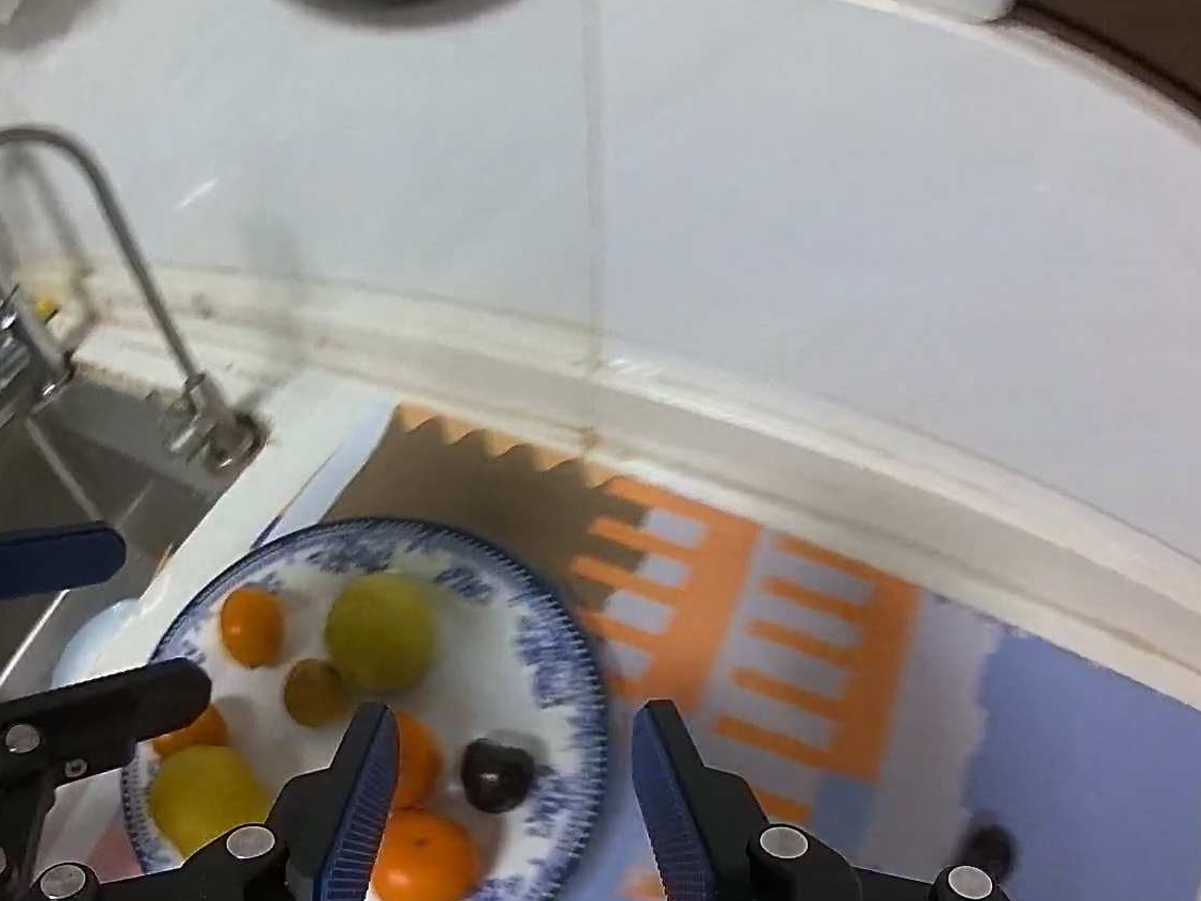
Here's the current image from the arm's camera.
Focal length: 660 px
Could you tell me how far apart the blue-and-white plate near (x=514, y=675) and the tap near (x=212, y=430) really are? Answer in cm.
24.6 centimeters

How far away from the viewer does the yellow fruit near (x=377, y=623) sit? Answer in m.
0.252 meters

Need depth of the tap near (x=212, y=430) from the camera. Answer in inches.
14.6 inches

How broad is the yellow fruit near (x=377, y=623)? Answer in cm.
4.4 centimeters

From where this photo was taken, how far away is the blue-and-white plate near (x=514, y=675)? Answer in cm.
26.9 centimeters

